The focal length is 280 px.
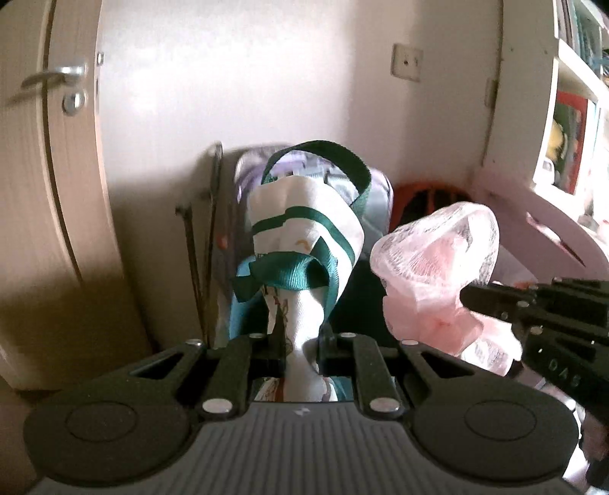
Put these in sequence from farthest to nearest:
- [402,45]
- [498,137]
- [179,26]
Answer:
[498,137] > [402,45] > [179,26]

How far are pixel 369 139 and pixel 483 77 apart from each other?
0.40 meters

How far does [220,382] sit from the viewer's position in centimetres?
6.8

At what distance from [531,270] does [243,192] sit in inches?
25.31

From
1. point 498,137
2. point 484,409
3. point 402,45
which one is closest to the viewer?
point 484,409

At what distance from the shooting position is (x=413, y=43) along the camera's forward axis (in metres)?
0.50

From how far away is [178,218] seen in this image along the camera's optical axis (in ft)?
2.18

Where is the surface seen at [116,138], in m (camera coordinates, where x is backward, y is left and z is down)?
(-0.529, 0.431, -0.268)

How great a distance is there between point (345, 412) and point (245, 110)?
24.47 inches

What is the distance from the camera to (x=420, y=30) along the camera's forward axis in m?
0.48

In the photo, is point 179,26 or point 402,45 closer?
point 179,26

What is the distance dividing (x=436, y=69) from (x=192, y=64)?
56.5 centimetres

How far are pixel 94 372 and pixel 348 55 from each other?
3.882 ft

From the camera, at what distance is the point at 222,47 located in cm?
47.2

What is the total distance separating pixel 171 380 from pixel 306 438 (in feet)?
0.14

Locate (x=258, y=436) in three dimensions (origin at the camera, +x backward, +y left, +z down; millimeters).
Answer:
(-49, 9, 38)

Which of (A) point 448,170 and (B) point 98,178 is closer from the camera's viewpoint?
(B) point 98,178

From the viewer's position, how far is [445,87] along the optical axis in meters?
0.56

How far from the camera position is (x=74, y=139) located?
1.352 ft

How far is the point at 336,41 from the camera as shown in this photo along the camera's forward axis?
49.3 cm

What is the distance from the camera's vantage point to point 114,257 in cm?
58.2

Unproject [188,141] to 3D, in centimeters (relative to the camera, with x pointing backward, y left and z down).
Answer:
(-57.4, 25.3, -24.9)
